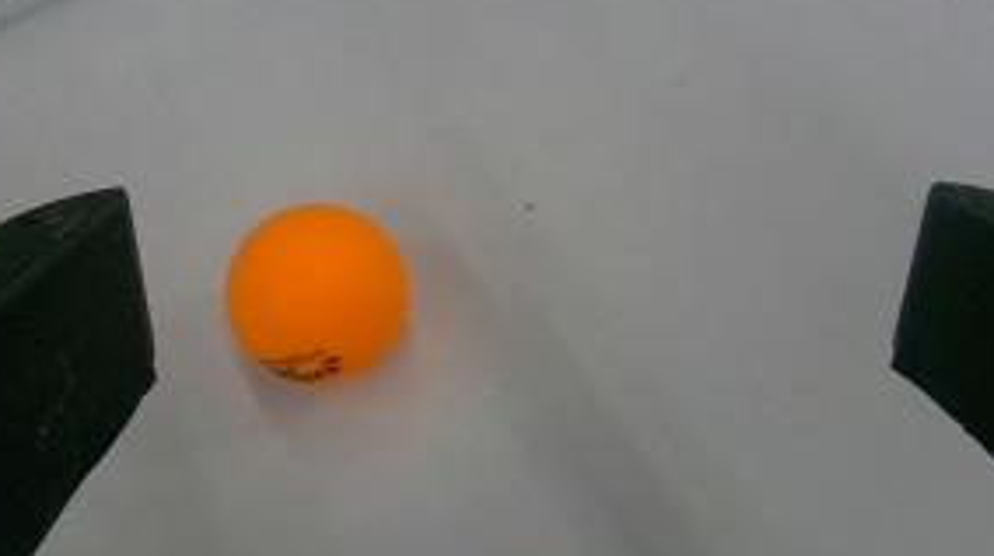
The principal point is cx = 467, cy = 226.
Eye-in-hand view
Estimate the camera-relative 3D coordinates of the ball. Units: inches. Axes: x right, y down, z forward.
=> (-1.2, 0.4, 6.1)
